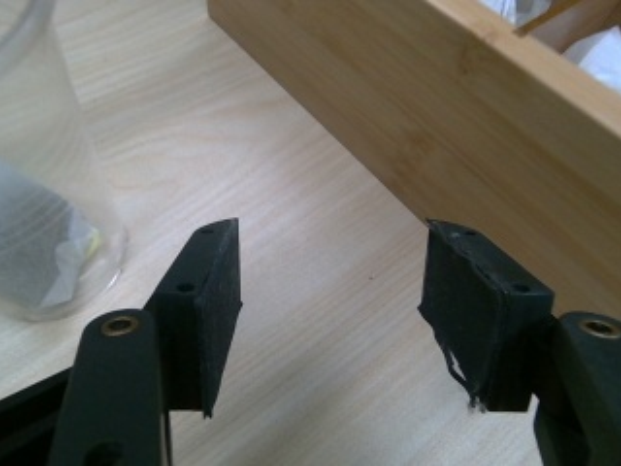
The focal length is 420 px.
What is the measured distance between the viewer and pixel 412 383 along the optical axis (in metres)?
0.136

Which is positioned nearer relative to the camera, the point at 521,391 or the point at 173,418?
the point at 521,391

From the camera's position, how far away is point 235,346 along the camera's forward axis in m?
0.136

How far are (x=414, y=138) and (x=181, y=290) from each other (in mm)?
104

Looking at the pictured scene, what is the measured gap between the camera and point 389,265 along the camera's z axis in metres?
0.157

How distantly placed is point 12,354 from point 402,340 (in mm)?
125

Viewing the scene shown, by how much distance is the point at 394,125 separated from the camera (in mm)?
151

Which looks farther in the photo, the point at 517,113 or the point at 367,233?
the point at 367,233

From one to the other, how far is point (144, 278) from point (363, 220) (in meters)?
0.084

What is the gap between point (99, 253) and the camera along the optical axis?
131 millimetres

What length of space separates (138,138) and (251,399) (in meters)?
0.116

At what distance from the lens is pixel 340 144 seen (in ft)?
0.604

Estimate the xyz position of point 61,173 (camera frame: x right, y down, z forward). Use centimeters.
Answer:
(-6.3, -1.5, 10.3)

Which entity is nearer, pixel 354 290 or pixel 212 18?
pixel 354 290

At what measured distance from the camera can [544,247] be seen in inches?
5.07

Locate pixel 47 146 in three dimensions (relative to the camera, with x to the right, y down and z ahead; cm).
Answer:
(-6.1, -2.0, 9.5)

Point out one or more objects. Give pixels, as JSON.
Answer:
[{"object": "clear plastic cup", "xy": [33, 127]}]

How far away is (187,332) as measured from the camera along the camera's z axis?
7.1 cm
